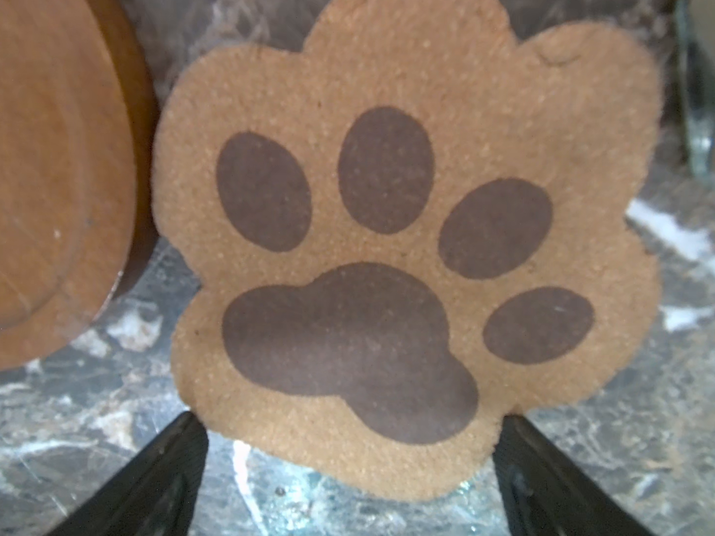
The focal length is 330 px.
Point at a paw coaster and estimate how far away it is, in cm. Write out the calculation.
Position in the image: (397, 180)
Edge pixels: (156, 220), (625, 223)
Apparent size = √((625 − 156)² + (223 − 220)²) = 469 px
Real size ≈ 10.2 cm
Distance from the camera = focal length × real size ÷ apparent size = 330 × 10.2 ÷ 469 = 7.2 cm
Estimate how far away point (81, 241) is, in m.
0.072
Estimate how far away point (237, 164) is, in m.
0.069
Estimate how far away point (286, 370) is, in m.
0.084
